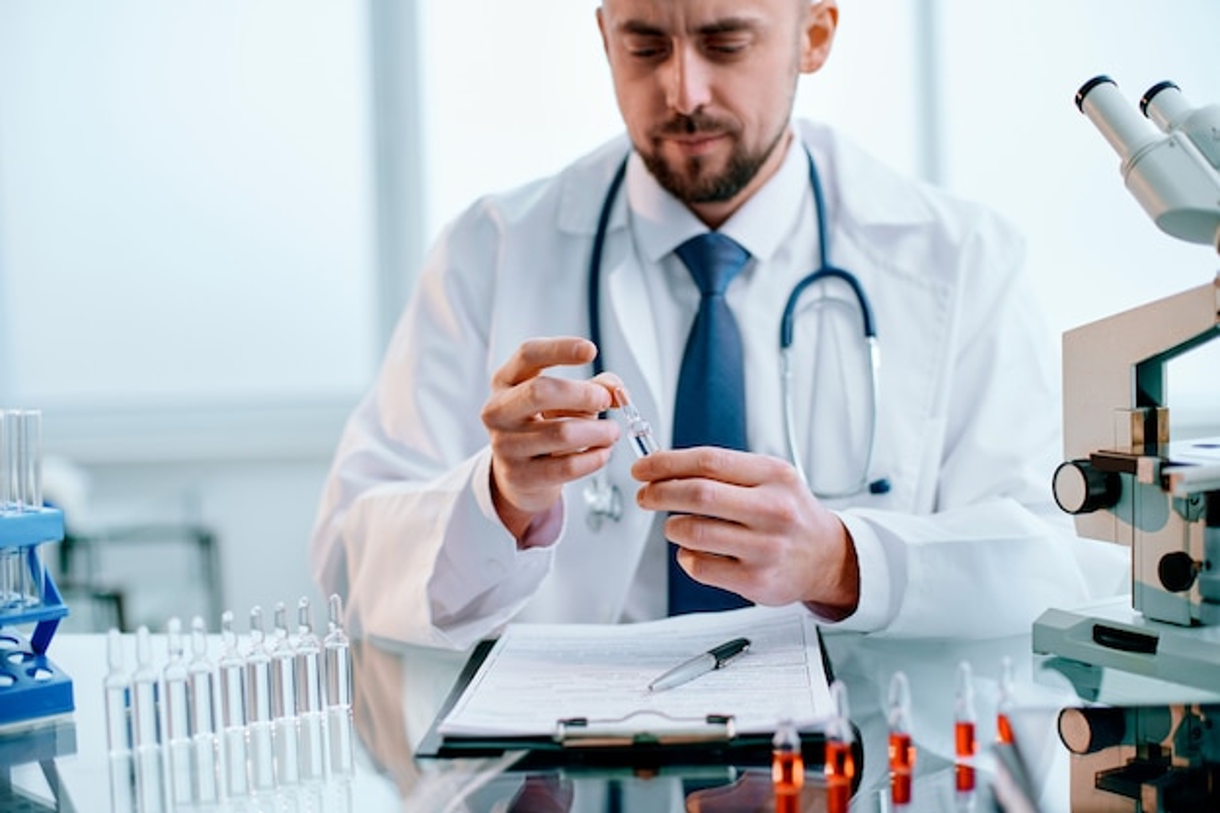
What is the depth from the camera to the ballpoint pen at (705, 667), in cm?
125.5
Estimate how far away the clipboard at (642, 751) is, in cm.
107.3
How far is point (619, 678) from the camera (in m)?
1.239
